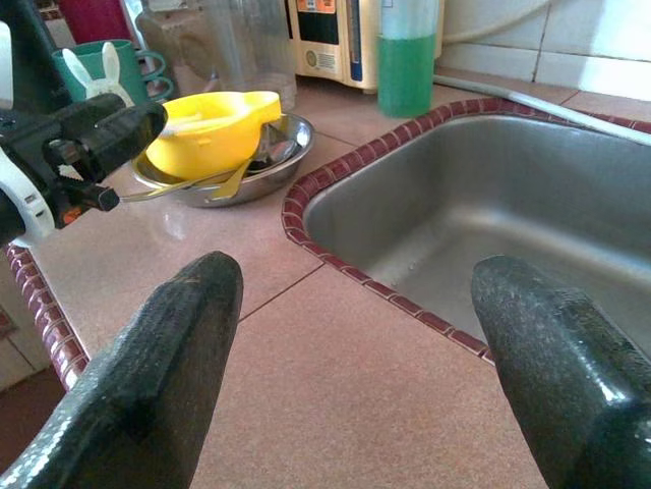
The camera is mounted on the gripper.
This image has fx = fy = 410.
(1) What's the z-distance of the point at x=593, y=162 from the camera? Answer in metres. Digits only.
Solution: 0.404
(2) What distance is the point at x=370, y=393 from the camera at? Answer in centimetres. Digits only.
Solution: 19.2
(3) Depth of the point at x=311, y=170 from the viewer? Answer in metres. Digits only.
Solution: 0.372
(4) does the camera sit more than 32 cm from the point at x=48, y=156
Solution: no
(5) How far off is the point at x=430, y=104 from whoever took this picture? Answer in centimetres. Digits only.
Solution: 45.1
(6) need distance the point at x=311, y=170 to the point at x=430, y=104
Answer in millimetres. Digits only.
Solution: 175
